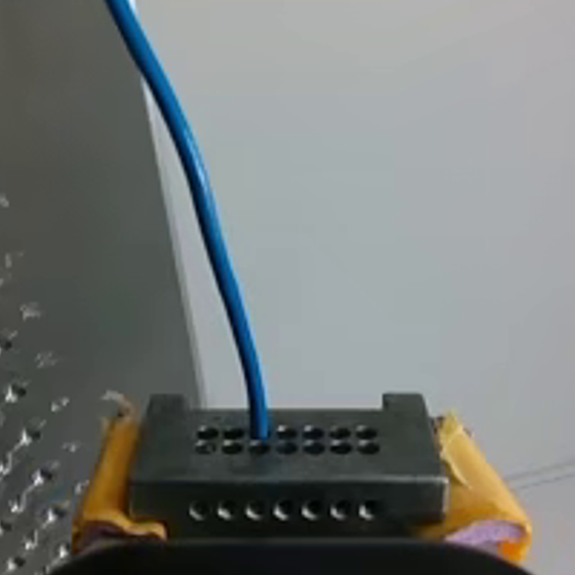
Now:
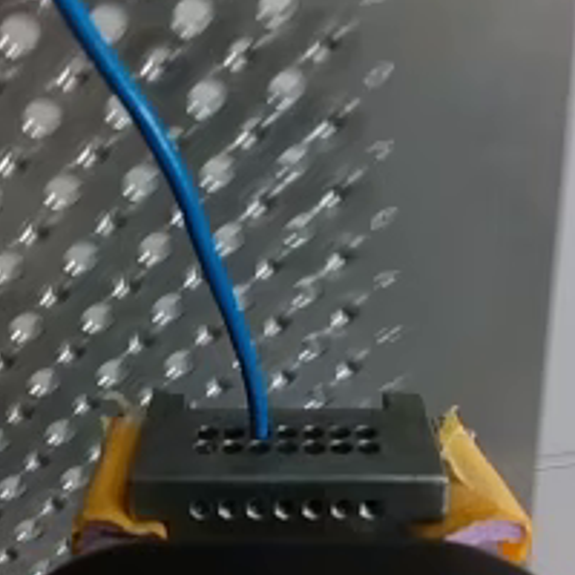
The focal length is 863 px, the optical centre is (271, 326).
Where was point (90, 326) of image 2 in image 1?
out of view
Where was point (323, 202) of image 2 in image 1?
[32, 486]
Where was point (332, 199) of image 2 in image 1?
[38, 484]
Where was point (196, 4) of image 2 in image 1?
out of view
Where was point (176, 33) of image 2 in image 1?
out of view
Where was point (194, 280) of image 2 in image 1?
out of view
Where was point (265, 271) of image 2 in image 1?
out of view
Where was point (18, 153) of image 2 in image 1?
out of view
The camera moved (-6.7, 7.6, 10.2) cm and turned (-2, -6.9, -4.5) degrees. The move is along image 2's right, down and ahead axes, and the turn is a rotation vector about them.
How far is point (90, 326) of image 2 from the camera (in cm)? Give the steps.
In image 1: out of view, so can't triangulate
Depth by eye ≈ 24.5 cm
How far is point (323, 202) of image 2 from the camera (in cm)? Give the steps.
In image 1: (32, 486)
Lens distortion: small
Without the rotation = (32, 486) rotated by (2, 6.9, 4.5) degrees = (132, 437)
Disparity in y = 437 - 202 = 235 px
Pixels from centre = 437 - 326 = 111 px
Depth = (focal length · move down - pixels from centre · move ahead) / disparity = (863 · 7.6 - 111 · 10.2) / 235 = (6558.8 - 1132.2) / 235 = 5426.6 / 235 = 23.1 cm
